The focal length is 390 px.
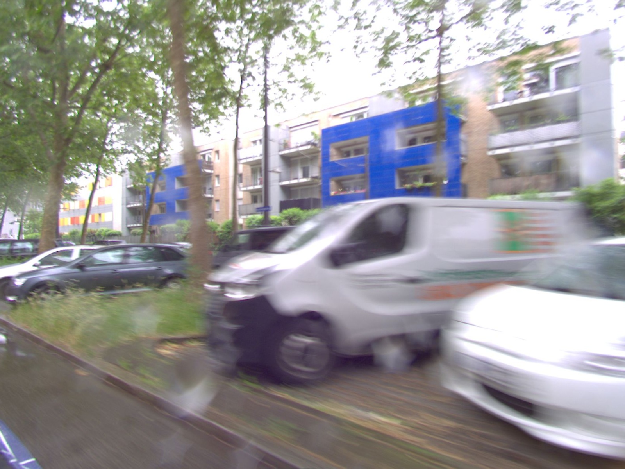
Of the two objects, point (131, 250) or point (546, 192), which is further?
point (131, 250)

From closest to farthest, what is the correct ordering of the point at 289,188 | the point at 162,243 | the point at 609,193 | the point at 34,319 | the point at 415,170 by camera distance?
the point at 34,319 → the point at 609,193 → the point at 415,170 → the point at 289,188 → the point at 162,243

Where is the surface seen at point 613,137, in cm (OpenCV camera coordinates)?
(1538, -483, 2020)

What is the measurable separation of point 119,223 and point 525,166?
193 feet

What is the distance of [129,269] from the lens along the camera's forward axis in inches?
353

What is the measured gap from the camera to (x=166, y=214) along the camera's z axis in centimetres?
4853

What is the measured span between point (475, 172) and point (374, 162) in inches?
277

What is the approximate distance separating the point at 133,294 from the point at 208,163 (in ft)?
128

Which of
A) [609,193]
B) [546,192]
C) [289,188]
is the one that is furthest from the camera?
[289,188]

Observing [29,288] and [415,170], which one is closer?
[29,288]

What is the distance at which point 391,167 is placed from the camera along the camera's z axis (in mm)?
28359

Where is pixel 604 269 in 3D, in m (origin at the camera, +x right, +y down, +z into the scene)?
(2.75, 0.32, 3.73)

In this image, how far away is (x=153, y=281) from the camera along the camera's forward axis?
904 cm

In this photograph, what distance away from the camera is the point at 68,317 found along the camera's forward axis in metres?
7.73

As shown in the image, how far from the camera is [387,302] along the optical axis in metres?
4.01

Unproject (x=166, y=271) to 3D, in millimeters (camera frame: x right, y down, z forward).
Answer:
(-3509, 851, 9286)

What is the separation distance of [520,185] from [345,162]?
1628cm

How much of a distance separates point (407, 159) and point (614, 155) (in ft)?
37.5

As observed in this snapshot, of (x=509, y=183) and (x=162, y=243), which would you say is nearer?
(x=509, y=183)

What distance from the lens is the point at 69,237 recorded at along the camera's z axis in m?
74.5

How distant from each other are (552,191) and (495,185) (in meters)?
3.84

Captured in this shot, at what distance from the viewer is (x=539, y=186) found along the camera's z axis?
22.4 meters

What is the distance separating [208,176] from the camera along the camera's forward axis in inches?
1742
